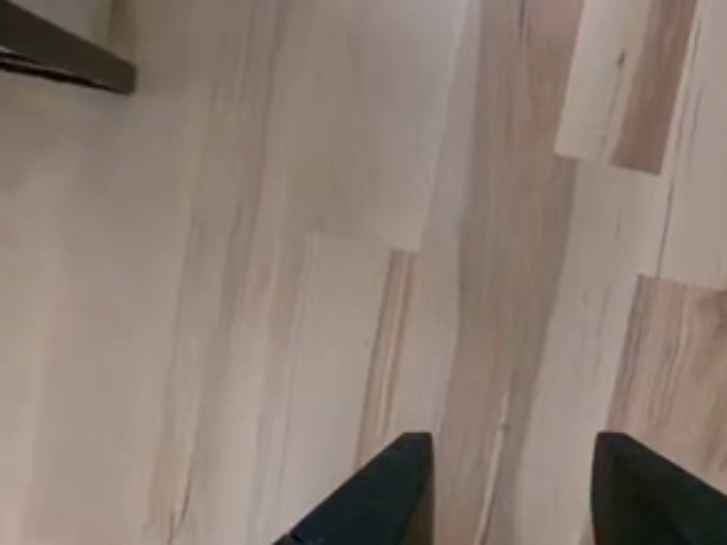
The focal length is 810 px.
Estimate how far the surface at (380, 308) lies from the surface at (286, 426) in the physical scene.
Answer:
6.0cm
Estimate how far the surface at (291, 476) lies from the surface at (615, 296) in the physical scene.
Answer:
14.9cm
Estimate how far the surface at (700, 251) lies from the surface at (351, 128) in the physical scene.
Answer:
14.8cm
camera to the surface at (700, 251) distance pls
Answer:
31.8cm
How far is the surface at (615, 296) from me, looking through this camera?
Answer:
31.9cm
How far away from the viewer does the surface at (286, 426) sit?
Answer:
32.3cm
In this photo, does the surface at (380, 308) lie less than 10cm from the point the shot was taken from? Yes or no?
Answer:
no
